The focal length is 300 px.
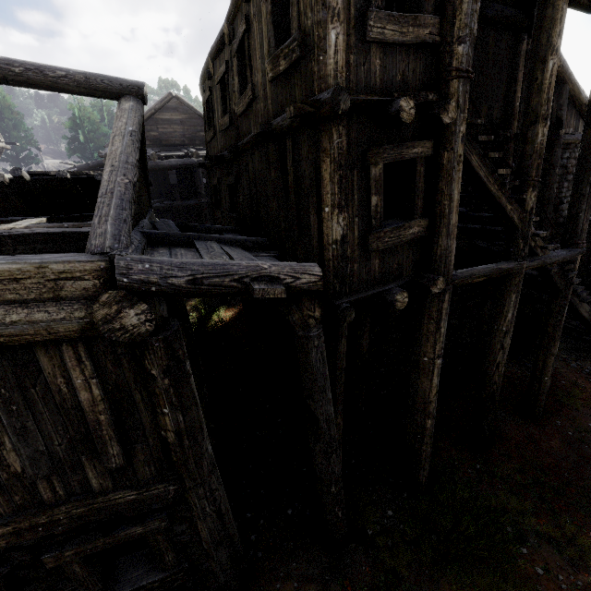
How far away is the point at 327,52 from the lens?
12.4 ft

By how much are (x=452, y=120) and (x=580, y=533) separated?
8.41m

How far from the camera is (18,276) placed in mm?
2807

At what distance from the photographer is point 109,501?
3709 mm

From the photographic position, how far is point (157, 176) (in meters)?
18.7

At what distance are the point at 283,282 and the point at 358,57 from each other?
10.5 feet

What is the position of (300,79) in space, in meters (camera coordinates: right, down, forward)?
(0.08, -3.26, 4.46)

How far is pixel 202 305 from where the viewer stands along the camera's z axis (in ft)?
43.8

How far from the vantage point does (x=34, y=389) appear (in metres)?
3.13

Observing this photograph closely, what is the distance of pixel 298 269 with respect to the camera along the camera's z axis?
153 inches

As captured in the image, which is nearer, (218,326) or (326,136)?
(326,136)

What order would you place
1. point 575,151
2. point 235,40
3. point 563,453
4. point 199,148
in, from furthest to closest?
point 199,148 > point 575,151 > point 563,453 > point 235,40

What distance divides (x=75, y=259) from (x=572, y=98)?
44.4 ft

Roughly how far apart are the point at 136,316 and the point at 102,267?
1.94ft

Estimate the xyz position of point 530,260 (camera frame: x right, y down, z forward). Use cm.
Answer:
(522, -77, 656)

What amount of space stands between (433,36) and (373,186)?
227cm

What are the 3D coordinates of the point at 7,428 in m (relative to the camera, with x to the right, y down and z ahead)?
(-3.01, 1.39, 3.10)

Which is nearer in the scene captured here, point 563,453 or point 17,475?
point 17,475

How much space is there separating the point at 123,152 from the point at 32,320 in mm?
3138

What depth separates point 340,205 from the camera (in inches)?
170

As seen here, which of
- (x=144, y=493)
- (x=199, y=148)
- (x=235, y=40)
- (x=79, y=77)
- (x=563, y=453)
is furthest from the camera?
(x=199, y=148)

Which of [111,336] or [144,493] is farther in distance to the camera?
[144,493]

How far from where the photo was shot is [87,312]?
3027mm
